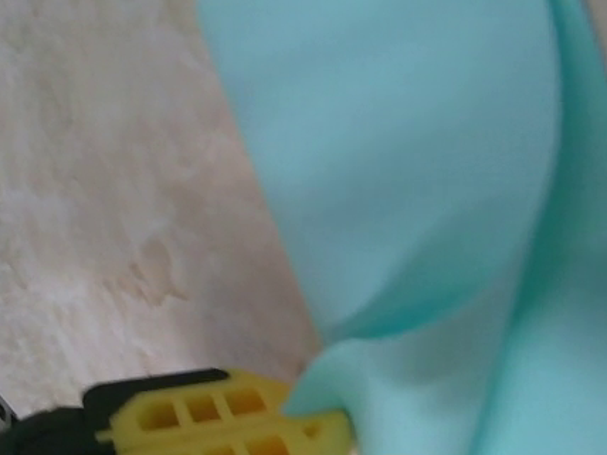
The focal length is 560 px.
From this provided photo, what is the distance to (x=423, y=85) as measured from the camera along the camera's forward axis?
4.48 inches

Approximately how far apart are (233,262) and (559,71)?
11.8 centimetres

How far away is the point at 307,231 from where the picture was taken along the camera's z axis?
0.152 m

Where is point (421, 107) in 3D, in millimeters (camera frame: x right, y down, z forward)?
(24, -25, 115)

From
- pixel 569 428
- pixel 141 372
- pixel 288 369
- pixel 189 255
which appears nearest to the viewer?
pixel 569 428

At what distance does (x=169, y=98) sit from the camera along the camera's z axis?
0.606 ft

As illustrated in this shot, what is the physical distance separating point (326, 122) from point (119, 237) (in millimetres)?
137

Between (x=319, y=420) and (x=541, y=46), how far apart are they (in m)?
0.104

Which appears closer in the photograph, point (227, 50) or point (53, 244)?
point (227, 50)

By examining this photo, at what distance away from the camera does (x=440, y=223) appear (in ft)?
0.388

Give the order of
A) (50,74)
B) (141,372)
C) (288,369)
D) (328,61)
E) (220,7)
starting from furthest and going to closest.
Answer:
1. (141,372)
2. (50,74)
3. (288,369)
4. (220,7)
5. (328,61)

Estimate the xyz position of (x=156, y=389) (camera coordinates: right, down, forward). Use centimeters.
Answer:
(-4.0, 4.4, 15.2)

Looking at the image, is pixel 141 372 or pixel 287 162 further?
pixel 141 372

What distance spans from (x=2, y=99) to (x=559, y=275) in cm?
29.4

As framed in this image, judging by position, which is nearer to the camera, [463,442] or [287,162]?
[463,442]

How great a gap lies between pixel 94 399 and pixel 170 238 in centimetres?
7.5

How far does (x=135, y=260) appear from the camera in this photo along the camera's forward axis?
23.8cm

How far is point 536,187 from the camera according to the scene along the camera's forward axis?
0.101 metres

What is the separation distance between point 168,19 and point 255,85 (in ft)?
0.139

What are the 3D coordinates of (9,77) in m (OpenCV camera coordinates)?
(-0.141, -0.072, 0.285)

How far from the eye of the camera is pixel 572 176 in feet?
0.313

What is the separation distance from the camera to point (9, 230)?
36.1cm

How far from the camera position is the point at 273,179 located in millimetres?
157
